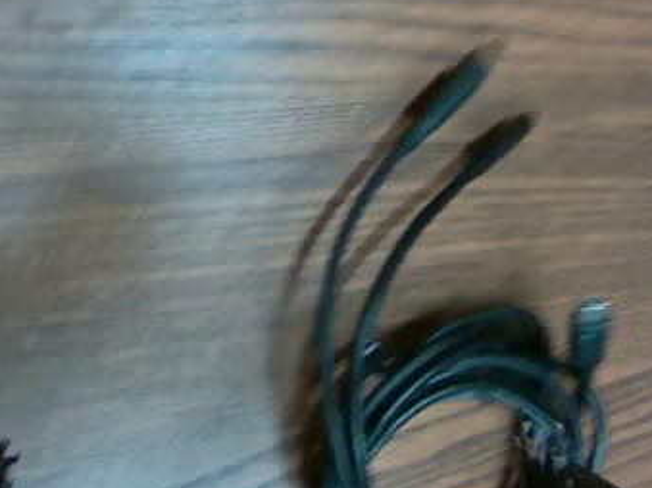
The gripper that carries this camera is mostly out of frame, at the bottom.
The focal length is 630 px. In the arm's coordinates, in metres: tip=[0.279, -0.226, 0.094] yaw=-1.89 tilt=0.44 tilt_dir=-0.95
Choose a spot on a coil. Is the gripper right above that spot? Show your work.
Coil: at (439, 390)
Spot straight below the gripper: (183, 331)
Error right in the image ≈ 0.077 m
Error up in the image ≈ -0.019 m
Image right, in the arm's axes = (cos(yaw), sin(yaw)) = (cos(-1.89), sin(-1.89)) = (-0.314, -0.949)
Image up, in the arm's axes = (-sin(yaw), cos(yaw)) = (0.949, -0.314)
Move = error right × image right + error up × image up = 0.077 × (-0.314, -0.949) + (-0.019) × (0.949, -0.314) = (-0.042, -0.067) m
Target = tip + move = (0.279, -0.226) + (-0.042, -0.067) = (0.237, -0.293) m
Distance to move = √((-0.042)² + (-0.067)²) = 0.079 m
Lined up (within 0.02 m)? 0.079 ≥ 0.02, so no
